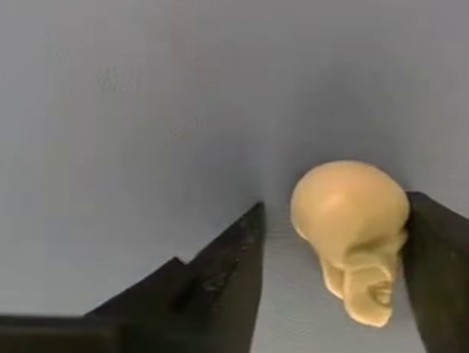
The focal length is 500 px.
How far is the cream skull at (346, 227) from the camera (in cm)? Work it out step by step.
True span ≈ 2.7 cm
Edge pixels: (334, 294), (359, 161)
Apparent span = √((359 − 334)² + (294 − 161)²) = 135 px
Distance from the camera = focal length × true span / apparent span = 500 × 2.7 / 135 = 10.0 cm
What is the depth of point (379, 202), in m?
0.092
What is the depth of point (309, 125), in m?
0.105
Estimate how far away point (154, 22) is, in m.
0.098
